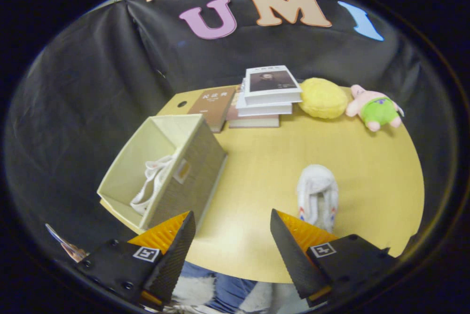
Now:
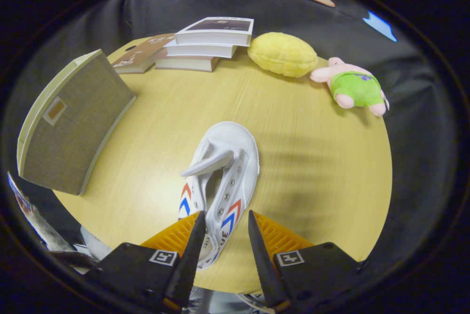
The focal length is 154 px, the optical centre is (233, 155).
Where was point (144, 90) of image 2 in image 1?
[232, 149]
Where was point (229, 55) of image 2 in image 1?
[290, 112]
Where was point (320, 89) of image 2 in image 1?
[354, 120]
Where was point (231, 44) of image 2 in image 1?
[290, 102]
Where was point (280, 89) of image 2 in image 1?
[330, 130]
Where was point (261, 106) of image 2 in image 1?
[324, 148]
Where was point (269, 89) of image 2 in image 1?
[323, 133]
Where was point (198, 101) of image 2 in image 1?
[281, 153]
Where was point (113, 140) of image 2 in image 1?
[219, 191]
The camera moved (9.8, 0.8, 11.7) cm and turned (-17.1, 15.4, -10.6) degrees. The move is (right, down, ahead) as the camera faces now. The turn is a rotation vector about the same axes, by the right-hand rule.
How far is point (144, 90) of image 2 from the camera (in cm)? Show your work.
Match in image 1: (232, 149)
Lens distortion: too large to triangulate
Estimated depth ≈ 27.5 cm
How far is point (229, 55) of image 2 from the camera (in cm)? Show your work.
Match in image 1: (290, 112)
Lens distortion: too large to triangulate
Estimated depth ≈ 26.7 cm
